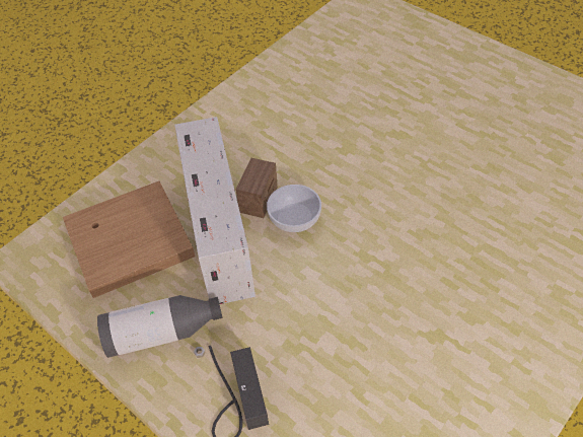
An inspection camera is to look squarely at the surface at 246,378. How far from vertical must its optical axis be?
0°
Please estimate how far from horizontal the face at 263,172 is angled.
0°
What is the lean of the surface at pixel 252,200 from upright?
0°
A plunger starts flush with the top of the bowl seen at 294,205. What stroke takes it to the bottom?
0.028 meters
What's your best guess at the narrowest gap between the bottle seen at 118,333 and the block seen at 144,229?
0.056 meters
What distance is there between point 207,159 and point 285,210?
0.156 meters
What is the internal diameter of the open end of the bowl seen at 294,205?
0.077 meters
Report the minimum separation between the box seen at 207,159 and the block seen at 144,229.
0.010 meters
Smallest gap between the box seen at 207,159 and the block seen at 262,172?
0.005 meters
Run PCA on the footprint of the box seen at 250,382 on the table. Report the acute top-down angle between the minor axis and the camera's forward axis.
75°
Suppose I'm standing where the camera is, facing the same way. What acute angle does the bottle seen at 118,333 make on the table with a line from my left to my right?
15°
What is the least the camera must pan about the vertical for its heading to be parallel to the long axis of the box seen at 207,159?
11°
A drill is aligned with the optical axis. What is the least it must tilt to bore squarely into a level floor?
38°
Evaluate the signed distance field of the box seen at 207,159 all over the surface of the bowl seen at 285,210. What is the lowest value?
0.045 meters
